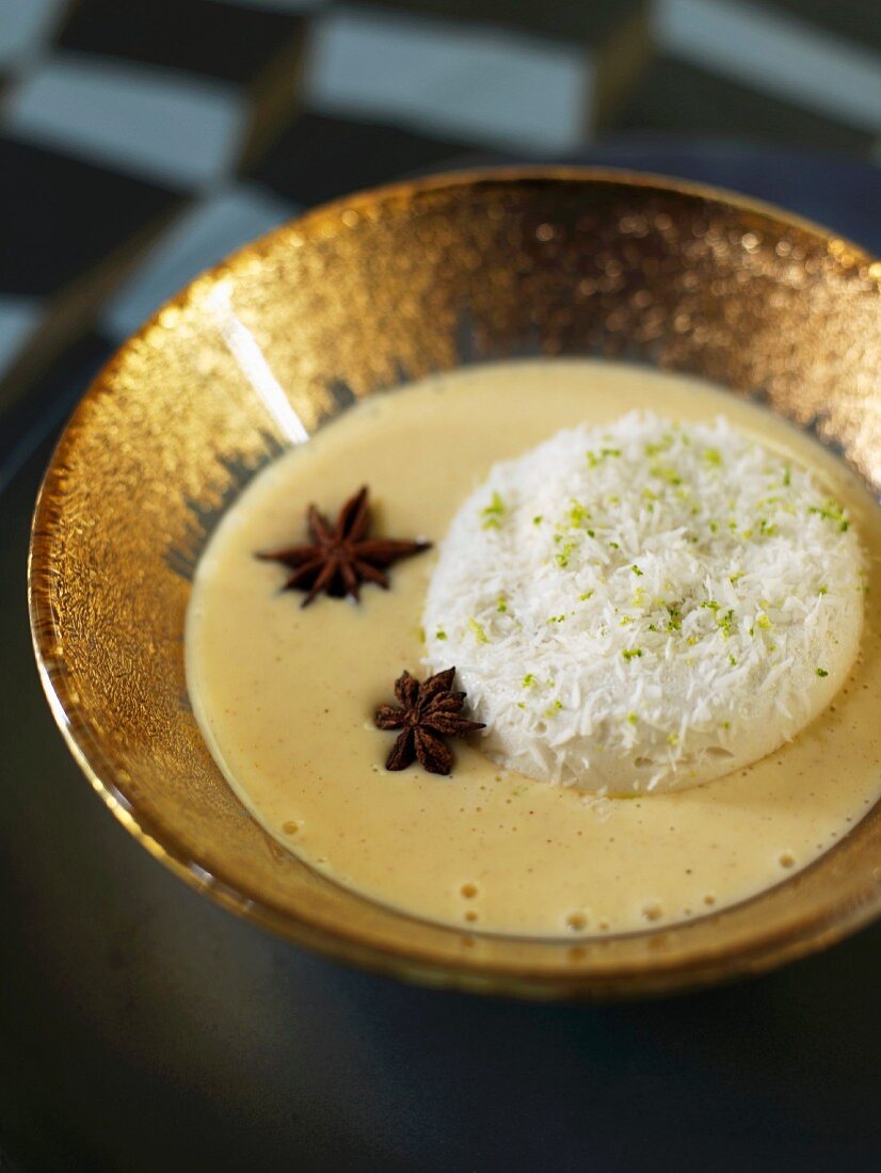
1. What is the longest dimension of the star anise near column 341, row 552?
~0.03 meters
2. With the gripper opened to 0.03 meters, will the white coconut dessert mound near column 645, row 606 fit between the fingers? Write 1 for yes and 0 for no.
0
